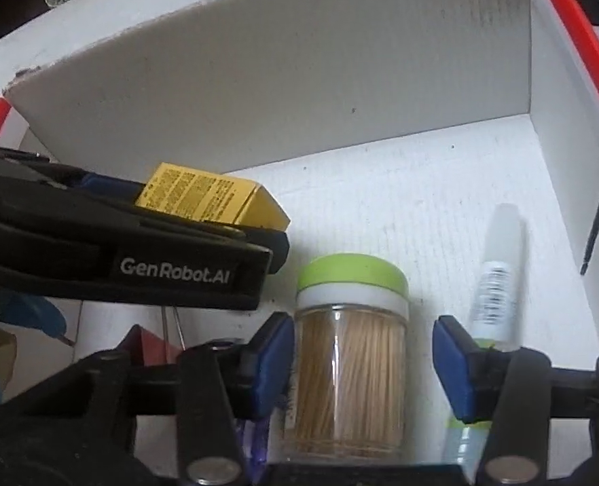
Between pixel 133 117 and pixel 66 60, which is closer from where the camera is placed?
pixel 66 60

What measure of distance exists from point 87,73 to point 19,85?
0.143ft

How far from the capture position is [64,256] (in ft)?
0.358

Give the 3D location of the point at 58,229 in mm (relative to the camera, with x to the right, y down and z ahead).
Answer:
(-56, -2, 107)

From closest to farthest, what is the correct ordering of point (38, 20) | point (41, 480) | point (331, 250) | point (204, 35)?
point (41, 480), point (204, 35), point (331, 250), point (38, 20)

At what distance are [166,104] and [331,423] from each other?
176 millimetres

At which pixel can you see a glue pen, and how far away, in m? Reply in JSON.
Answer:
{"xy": [501, 267], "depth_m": 0.204}

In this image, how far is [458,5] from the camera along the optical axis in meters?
0.195

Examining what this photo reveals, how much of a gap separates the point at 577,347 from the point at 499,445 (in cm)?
15.0

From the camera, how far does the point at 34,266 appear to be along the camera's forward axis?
10.5cm

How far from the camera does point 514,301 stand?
19.5 cm

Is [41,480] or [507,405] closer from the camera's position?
[41,480]

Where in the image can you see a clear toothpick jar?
[351,354]

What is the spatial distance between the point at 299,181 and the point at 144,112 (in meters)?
0.093

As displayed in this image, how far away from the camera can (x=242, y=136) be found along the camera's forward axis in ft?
0.887

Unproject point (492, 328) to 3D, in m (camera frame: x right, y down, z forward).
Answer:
(0.075, 0.035, 0.187)

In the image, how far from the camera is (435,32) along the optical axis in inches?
8.22

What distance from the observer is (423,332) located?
21.0cm

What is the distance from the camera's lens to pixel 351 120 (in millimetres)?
259
